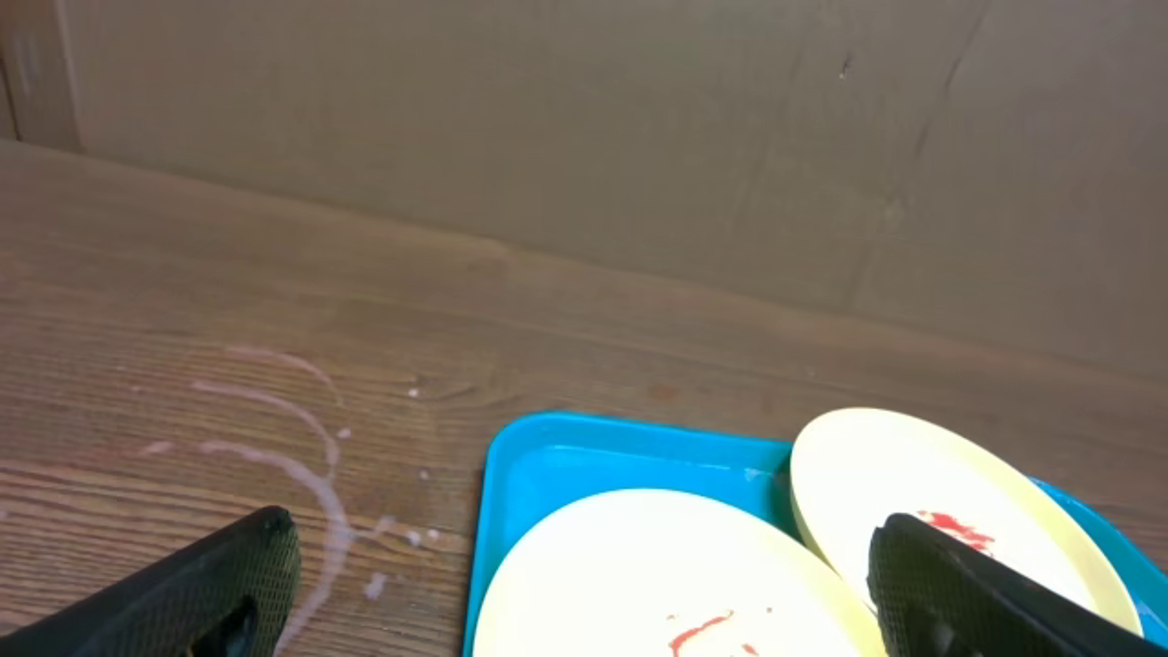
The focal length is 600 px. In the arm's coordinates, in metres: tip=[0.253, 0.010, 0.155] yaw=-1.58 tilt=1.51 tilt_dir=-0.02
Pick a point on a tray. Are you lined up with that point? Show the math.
Tray: pixel (530, 477)
Going straight down, the gripper lands: below the image
Offset right in the image ≈ 0.005 m
Offset up in the image ≈ 0.181 m
Image right, in the arm's axes = (cos(yaw), sin(yaw)) = (cos(-1.58), sin(-1.58)) = (-0.009, -1.000)
Image up, in the arm's axes = (-sin(yaw), cos(yaw)) = (1.000, -0.009)
Move = offset right × image right + offset up × image up = 0.005 × (-0.009, -1.000) + 0.181 × (1.000, -0.009) = (0.181, -0.007) m
Goal = tip + move = (0.253, 0.010) + (0.181, -0.007) = (0.434, 0.003) m
Distance to move = √(0.181² + (-0.007)²) = 0.181 m
Lined up (within 0.02 m)? 0.181 ≥ 0.02, so no
